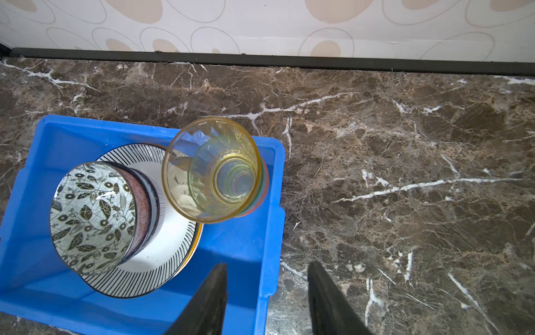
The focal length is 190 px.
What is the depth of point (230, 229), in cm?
31.0
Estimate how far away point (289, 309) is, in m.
0.288
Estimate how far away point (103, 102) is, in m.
0.384
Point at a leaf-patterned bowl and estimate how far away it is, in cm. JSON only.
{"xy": [101, 210], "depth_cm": 25.3}
